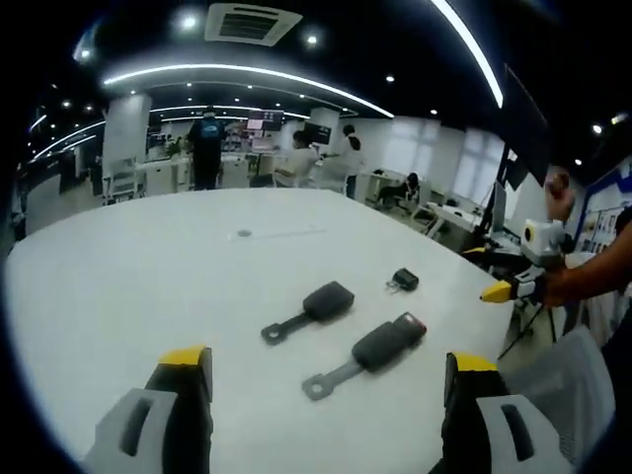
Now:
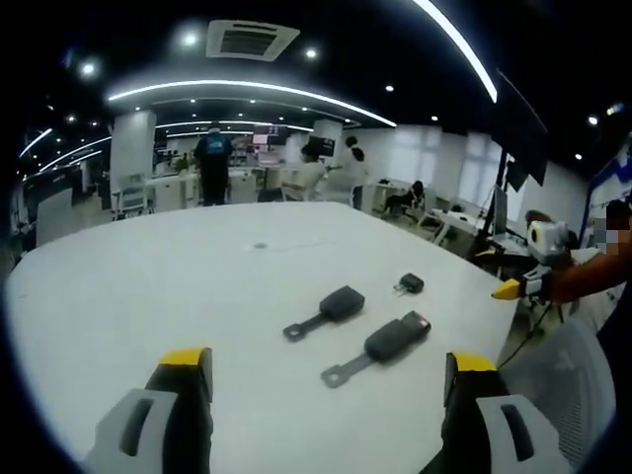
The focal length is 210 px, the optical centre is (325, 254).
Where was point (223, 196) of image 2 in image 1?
[214, 181]
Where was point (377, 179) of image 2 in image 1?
[372, 169]
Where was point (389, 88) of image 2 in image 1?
[390, 79]
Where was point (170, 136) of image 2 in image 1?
[164, 121]
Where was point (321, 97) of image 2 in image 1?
[319, 84]
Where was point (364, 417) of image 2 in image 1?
[349, 433]
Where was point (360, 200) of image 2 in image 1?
[354, 189]
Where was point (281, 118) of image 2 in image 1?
[278, 105]
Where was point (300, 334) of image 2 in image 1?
[280, 336]
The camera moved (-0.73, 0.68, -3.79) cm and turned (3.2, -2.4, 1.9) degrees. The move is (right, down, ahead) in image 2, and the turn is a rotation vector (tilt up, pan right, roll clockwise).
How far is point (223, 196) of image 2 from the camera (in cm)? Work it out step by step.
Match in image 1: (214, 181)
Lens distortion: too large to triangulate
Depth by eye ≈ 237.5 cm
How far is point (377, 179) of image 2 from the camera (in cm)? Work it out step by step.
Match in image 1: (372, 169)
Lens distortion: too large to triangulate
Depth by eye ≈ 581.6 cm
